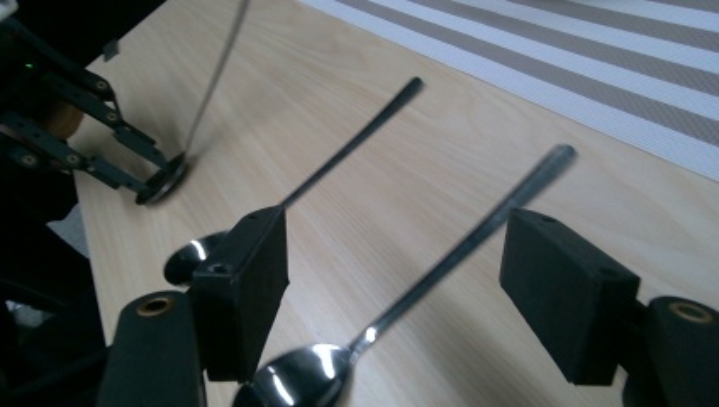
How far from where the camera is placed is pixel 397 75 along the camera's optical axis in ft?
0.778

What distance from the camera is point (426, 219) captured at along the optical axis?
0.583 feet

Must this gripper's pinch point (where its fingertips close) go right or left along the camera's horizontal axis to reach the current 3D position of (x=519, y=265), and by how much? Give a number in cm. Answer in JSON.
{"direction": "right", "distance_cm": 3.1}

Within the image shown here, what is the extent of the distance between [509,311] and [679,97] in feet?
0.395

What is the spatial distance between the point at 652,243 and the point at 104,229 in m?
0.336

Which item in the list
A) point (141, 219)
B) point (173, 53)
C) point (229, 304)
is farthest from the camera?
point (173, 53)

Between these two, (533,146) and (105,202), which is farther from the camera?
(105,202)

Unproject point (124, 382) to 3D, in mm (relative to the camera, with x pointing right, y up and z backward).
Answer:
(-32, -24, -49)

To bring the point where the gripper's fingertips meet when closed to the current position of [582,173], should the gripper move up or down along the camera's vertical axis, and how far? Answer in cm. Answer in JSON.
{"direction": "up", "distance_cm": 1.9}

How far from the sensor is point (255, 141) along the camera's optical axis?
0.855ft

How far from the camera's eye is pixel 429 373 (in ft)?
0.473

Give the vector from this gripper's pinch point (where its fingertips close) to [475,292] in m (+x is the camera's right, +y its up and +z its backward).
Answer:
(0.040, -0.030, -0.040)

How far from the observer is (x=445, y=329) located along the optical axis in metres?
0.150

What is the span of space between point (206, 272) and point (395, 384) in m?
0.108

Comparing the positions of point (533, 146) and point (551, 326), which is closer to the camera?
point (551, 326)

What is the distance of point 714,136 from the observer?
0.146 meters

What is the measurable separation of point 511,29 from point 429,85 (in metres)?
0.058

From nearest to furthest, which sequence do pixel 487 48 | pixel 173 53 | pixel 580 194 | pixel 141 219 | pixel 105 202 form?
1. pixel 580 194
2. pixel 487 48
3. pixel 141 219
4. pixel 105 202
5. pixel 173 53

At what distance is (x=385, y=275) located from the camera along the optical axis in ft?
0.564

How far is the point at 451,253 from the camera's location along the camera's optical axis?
0.165 metres

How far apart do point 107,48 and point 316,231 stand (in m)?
0.465

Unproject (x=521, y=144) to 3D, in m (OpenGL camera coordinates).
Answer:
(0.079, 0.028, -0.178)

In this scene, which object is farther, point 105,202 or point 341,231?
point 105,202

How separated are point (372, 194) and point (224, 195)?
0.351ft

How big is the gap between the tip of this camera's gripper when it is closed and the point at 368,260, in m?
0.070

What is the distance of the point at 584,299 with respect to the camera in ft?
0.225

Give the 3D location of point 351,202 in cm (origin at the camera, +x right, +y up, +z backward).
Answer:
(-0.4, 0.0, -20.0)
